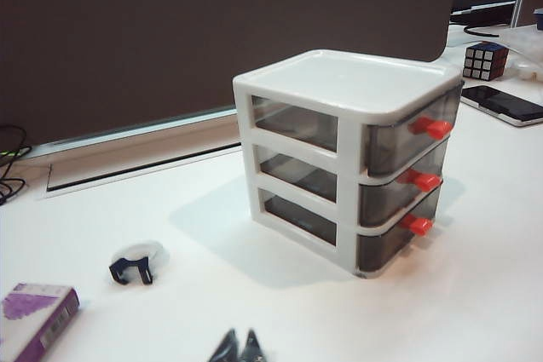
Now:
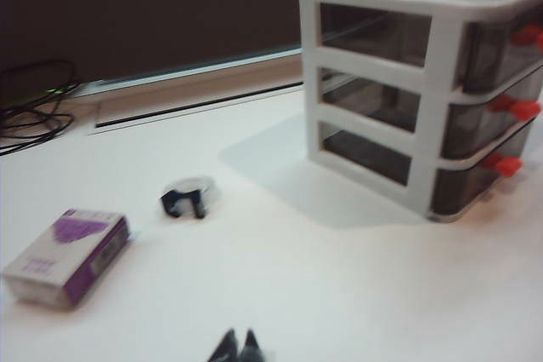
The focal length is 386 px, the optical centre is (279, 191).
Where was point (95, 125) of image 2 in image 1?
[47, 189]
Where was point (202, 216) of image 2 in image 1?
[150, 282]
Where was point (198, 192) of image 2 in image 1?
[145, 259]
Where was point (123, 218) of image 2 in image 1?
[72, 290]
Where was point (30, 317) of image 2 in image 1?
out of view
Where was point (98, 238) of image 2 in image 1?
[48, 313]
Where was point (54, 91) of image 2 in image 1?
[7, 154]
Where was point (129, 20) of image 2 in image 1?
[82, 86]
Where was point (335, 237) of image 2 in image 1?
[273, 298]
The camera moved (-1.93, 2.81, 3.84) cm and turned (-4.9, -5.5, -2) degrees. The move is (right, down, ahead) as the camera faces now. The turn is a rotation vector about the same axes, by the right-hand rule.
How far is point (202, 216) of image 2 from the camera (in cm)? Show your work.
Same point in image 1: (150, 282)
Lens distortion: small
Without the rotation = (150, 282) rotated by (4.9, 5.5, 2) degrees = (189, 242)
Disparity in y = 242 − 216 = 26 px
Pixels from centre = 242 − 191 = 51 px
Depth = (focal length × move down − pixels from centre × move ahead) / disparity = (386 × 2.81 − 51 × 3.84) / 26 = (1084.66 − 195.84) / 26 = 888.82 / 26 = 34.2 cm
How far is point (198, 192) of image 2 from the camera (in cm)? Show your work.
Same point in image 1: (145, 259)
Lens distortion: small
Without the rotation = (145, 259) rotated by (4.9, 5.5, 2) degrees = (185, 220)
Disparity in y = 220 − 192 = 28 px
Pixels from centre = 220 − 191 = 29 px
Depth = (focal length × move down − pixels from centre × move ahead) / disparity = (386 × 2.81 − 29 × 3.84) / 28 = (1084.66 − 111.36) / 28 = 973.3 / 28 = 34.8 cm
